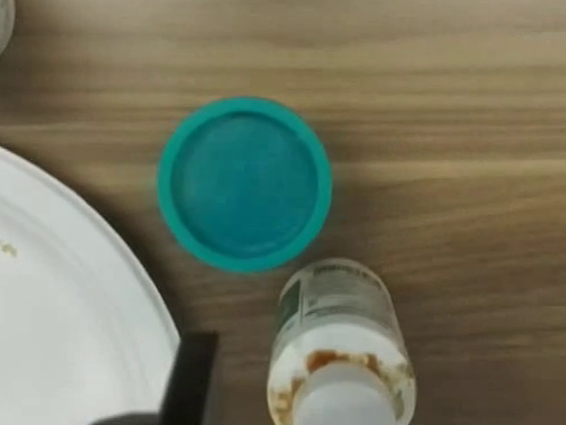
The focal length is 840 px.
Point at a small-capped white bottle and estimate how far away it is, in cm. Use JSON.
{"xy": [339, 383], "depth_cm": 21.0}
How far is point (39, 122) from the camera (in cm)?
29.4
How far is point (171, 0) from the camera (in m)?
0.283
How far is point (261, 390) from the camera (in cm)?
31.4
